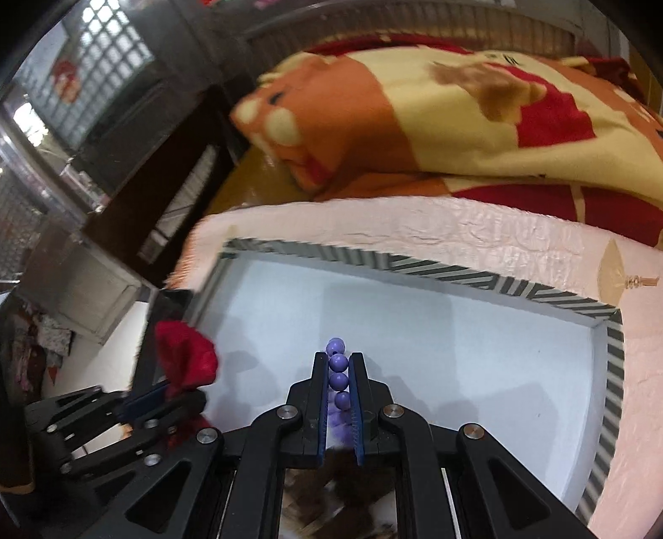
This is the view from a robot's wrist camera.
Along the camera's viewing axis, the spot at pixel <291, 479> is 12 cm out.
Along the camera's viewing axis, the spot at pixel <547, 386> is 11 cm out.
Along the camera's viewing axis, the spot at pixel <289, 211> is 24 cm out.
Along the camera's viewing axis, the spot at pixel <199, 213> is 44 cm out.
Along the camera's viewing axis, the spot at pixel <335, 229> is 22 cm out.
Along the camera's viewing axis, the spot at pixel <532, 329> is 14 cm out.
